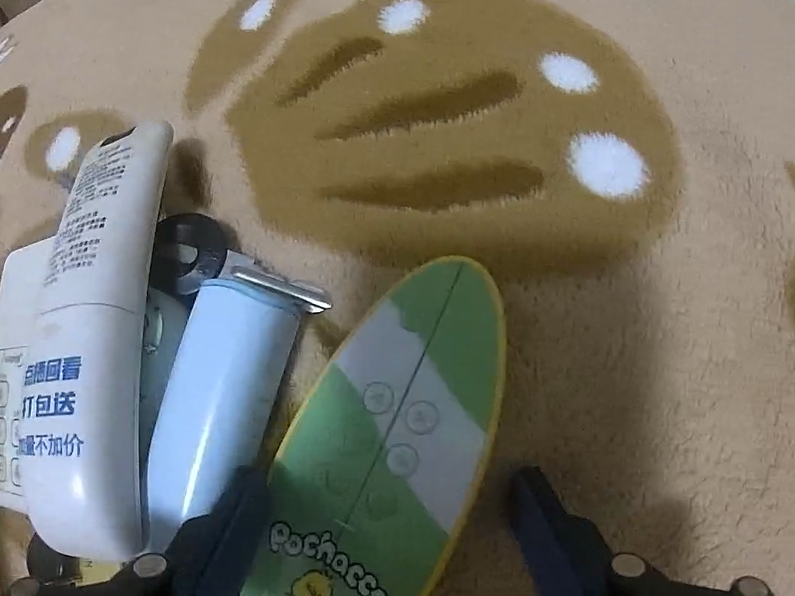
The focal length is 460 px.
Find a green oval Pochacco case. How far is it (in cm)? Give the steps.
Pixel: (390, 427)
Edges: (280, 447), (461, 526)
Size in pixels = √((461 − 280)² + (526 − 447)²) = 197 px
Physical size ≈ 5.2 cm
Distance = focal length × physical size / size in pixels = 460 × 5.2 / 197 = 12.1 cm
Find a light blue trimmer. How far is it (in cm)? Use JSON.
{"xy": [222, 390], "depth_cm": 11.2}
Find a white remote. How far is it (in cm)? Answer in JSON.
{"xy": [7, 408], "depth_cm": 13.0}
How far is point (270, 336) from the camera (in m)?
0.115
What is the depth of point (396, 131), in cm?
14.4
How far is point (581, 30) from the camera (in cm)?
14.4
